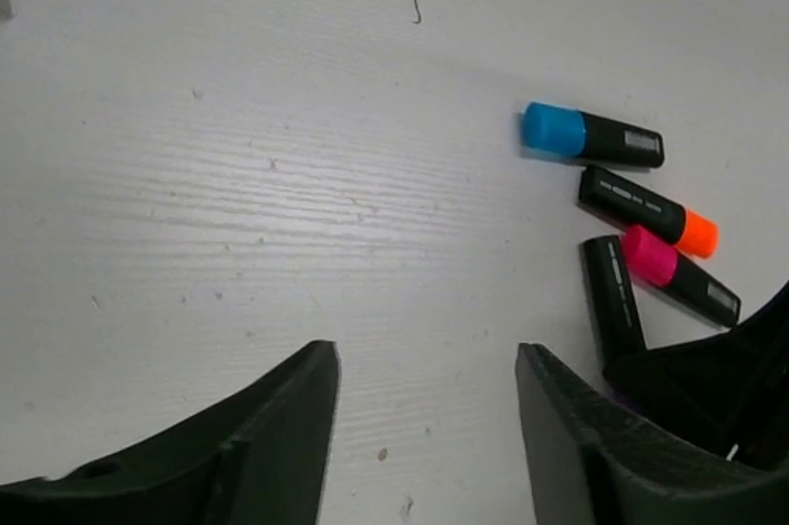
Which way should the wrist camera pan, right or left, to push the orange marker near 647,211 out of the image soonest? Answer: left
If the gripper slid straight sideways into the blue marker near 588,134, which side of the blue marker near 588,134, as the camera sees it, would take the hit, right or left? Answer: left
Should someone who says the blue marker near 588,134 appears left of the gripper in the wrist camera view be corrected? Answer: yes
